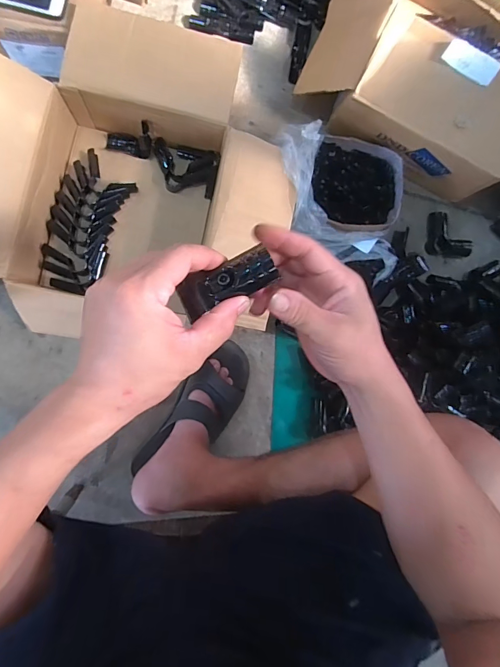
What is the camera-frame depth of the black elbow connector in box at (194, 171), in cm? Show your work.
Edges: (152, 150), (218, 168)
True size across the view: about 12.5 cm
Apparent size = sqrt((218 - 152)^2 + (168 - 150)^2) = 68 px
Focal length: about 390 px
Distance from the camera = focal length * true size / apparent size = 390 * 12.5 / 68 = 71.7 cm
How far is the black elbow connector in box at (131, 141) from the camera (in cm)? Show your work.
Edges: (106, 140), (152, 140)
True size across the view: about 8.2 cm
Apparent size = 152 - 106 = 46 px
Distance from the camera = focal length * true size / apparent size = 390 * 8.2 / 46 = 69.5 cm
